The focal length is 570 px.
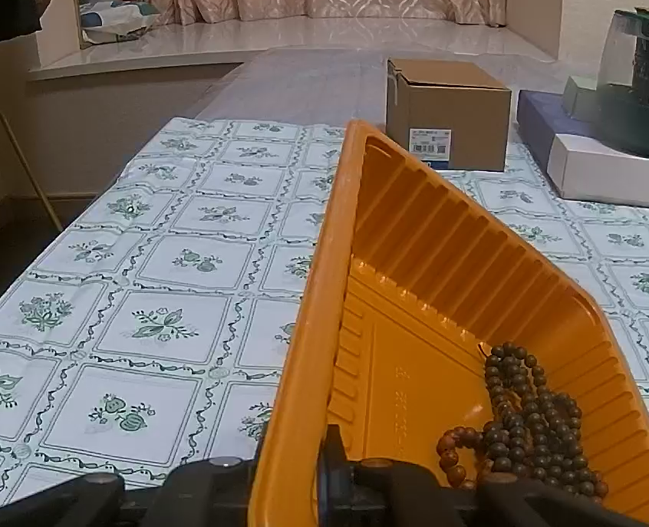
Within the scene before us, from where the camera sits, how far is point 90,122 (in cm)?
157.0

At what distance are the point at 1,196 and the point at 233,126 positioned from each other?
4.040 ft

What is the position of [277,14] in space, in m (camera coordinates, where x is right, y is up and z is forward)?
(-0.176, 0.967, 2.067)

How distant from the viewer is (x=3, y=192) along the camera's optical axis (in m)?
1.621

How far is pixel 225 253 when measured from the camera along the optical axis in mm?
485

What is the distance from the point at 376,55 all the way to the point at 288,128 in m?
0.600

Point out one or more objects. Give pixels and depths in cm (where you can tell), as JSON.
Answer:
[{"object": "cardboard box", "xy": [446, 114], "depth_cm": 63.4}, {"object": "glass kettle", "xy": [648, 80]}, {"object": "brown bead string", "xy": [532, 425]}, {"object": "orange tray", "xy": [311, 301], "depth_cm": 16.2}]

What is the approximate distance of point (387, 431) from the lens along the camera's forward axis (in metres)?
0.239

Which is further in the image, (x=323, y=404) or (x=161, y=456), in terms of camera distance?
(x=161, y=456)

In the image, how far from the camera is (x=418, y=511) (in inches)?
3.36

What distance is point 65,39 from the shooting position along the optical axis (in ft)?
5.282

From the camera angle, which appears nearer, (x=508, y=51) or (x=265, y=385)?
(x=265, y=385)

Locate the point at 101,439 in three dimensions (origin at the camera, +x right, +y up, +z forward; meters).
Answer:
(-0.130, -0.102, 0.306)

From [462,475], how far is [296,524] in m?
0.162

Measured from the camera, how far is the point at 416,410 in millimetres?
267

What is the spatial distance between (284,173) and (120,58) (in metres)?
1.109

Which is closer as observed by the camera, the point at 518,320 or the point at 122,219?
the point at 518,320

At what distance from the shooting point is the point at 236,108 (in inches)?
34.29
